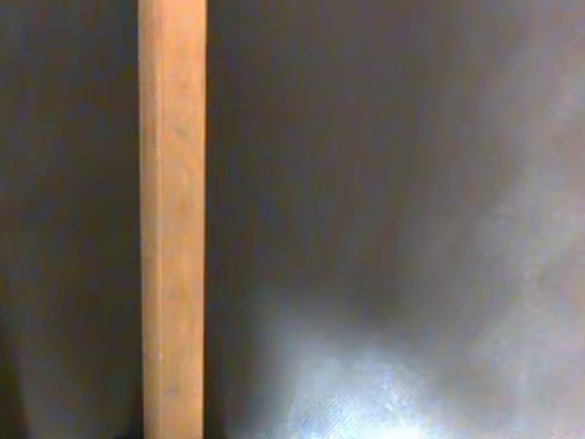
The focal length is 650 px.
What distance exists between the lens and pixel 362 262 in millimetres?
95

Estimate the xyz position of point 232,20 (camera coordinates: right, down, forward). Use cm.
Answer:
(-0.8, -2.6, 8.6)

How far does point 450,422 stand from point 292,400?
0.080 ft

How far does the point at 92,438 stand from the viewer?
0.092 metres

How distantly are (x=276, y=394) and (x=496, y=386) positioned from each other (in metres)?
0.033

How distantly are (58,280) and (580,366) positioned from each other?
7.8 centimetres

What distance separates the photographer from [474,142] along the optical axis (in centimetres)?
9.5

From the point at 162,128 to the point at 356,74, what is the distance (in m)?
0.028

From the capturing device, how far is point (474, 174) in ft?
0.314

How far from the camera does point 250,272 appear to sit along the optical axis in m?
0.092

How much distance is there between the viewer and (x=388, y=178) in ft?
0.307

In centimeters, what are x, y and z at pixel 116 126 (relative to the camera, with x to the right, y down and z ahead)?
(-2.3, -1.2, 8.5)

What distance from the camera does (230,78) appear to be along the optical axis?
87mm

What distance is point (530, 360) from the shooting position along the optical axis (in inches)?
4.05

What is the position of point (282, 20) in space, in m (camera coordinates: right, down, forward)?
(-0.002, -0.026, 0.087)

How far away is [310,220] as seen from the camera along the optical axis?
9.3 cm

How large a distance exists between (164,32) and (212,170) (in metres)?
0.020

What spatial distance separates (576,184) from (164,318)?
0.197 feet
